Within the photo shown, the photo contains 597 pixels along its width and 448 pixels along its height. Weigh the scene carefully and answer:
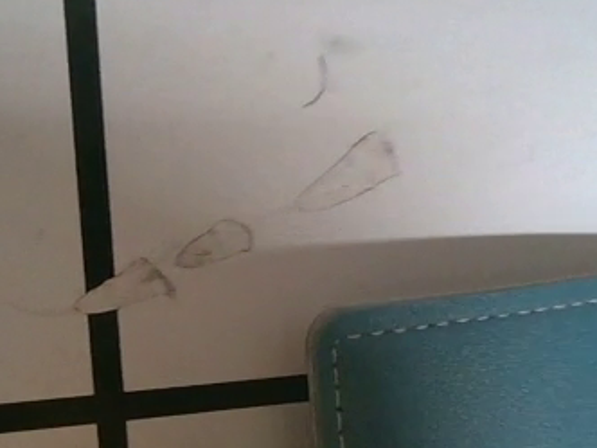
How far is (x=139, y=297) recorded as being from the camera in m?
0.09

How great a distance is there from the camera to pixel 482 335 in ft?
0.32

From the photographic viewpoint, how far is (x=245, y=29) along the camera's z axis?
95 millimetres

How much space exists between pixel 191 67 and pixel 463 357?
0.175ft

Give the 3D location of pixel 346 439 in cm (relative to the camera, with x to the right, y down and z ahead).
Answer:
(0.6, 2.9, 9.3)

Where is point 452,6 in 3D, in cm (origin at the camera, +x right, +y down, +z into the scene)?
(2.1, -3.0, 10.2)

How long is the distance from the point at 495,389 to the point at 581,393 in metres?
0.01

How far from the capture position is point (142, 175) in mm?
93

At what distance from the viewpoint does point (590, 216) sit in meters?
0.11

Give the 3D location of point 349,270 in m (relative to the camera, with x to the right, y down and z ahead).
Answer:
(0.007, 0.007, 0.100)

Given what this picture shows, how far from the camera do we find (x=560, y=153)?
0.11 m

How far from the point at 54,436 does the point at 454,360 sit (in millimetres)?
55

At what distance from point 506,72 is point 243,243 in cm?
4.5

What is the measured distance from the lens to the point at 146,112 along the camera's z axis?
93 mm

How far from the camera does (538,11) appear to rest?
0.11 metres

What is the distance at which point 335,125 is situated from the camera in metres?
0.10

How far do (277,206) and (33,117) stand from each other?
0.03 metres
